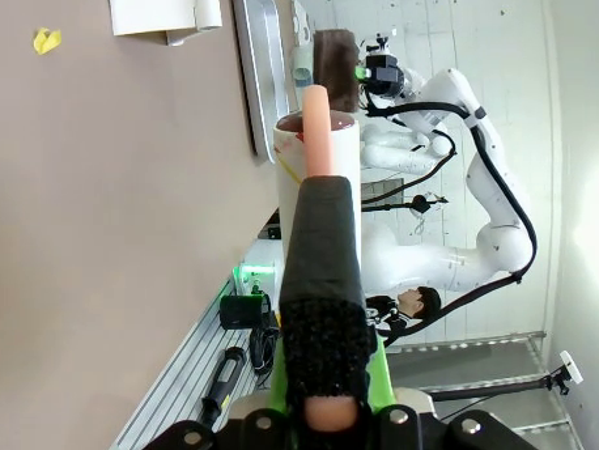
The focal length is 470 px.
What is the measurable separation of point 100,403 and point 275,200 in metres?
0.703

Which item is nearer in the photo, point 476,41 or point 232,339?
point 232,339

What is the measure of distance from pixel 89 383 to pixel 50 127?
204 mm

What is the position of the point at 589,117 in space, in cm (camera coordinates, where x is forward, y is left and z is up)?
(288.3, -206.4, 75.1)

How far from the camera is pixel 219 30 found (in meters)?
0.712

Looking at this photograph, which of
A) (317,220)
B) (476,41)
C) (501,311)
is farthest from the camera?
(501,311)

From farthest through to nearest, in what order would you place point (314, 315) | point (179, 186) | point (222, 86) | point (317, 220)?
point (222, 86), point (179, 186), point (317, 220), point (314, 315)

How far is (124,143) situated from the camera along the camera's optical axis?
1.409ft

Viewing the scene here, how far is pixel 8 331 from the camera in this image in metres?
0.263

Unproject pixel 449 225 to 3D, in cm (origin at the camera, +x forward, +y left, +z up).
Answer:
(397.0, -129.4, -1.0)

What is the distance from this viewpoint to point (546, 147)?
3.603m

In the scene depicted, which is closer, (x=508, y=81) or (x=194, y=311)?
(x=194, y=311)

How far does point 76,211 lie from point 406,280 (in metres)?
0.872

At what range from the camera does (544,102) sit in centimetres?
350.6

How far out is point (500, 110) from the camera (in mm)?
3623

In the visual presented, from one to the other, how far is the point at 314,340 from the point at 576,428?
403.2cm

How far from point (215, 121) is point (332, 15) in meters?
3.448

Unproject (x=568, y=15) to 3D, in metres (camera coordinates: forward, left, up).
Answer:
(2.900, -2.013, 1.545)

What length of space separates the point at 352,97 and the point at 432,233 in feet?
10.823

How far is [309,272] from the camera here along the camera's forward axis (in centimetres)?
11.4

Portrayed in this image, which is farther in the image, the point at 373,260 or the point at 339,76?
the point at 373,260

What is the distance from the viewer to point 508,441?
0.085 metres

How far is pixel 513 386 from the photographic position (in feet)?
2.525
